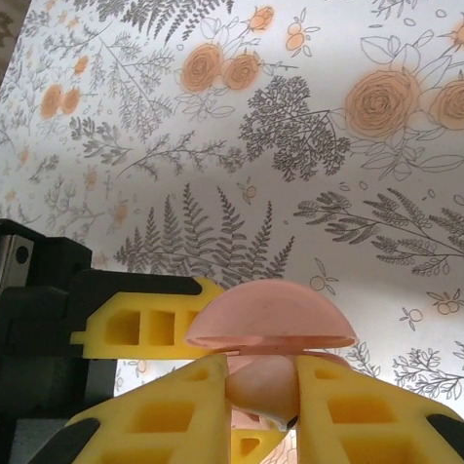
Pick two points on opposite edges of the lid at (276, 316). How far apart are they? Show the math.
Physical span ≈ 4.0 cm
Endpoints: (197, 314), (346, 318)
Apparent span = √((346 - 197)² + (318 - 314)²) = 149 px
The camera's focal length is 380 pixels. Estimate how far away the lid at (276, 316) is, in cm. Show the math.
Distance = focal length · physical span / apparent span = 380 · 4.0 / 149 = 10.2 cm
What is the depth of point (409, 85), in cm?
20.1
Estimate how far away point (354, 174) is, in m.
0.21
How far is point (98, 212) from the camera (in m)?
0.33
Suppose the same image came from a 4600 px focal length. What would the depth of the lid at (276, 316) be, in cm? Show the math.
Distance = focal length · physical span / apparent span = 4600 · 4.0 / 149 = 123.5 cm
